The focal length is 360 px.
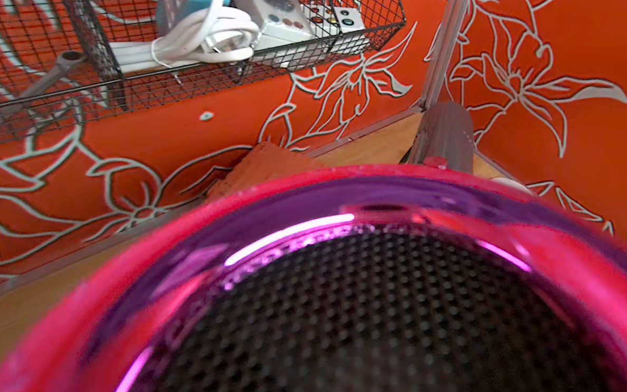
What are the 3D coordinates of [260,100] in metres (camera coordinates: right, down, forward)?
(-0.083, -0.150, 0.608)

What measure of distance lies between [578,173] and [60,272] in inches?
36.04

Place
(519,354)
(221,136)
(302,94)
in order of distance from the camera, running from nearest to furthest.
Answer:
(519,354) < (221,136) < (302,94)

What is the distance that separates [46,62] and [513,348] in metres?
0.50

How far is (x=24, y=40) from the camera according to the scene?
0.40 meters

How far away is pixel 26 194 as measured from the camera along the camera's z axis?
0.49 meters

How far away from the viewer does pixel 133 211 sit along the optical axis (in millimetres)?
590

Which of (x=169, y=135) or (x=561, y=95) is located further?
(x=561, y=95)

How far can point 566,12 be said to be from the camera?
0.58 metres

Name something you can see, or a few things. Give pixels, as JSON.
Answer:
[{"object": "ring", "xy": [358, 210]}]

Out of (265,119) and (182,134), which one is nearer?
(182,134)

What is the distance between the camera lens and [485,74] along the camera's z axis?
0.77 meters

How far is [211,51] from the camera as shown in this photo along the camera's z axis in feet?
1.03

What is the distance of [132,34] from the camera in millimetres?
445

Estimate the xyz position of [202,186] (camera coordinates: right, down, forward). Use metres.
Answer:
(-0.179, -0.018, 0.642)

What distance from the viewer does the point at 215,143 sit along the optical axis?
23.81 inches

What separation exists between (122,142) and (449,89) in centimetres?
72.2

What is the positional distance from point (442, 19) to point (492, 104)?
0.22 meters
